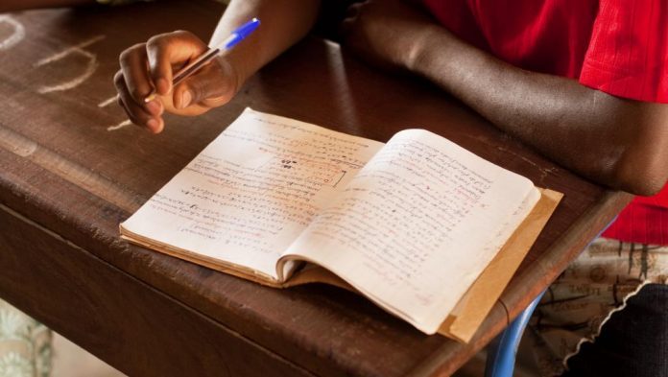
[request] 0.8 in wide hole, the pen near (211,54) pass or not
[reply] Yes
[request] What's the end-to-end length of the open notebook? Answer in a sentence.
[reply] The physical length of the open notebook comes to roughly 12 in.
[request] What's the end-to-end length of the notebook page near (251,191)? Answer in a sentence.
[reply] Lengthwise, the notebook page near (251,191) comes in at around 8 in.
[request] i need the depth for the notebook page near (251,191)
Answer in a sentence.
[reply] In this image, the depth of the notebook page near (251,191) is roughly 39 in.
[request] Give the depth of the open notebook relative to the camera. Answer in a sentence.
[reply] By my estimate, the open notebook is 36 in from the camera.
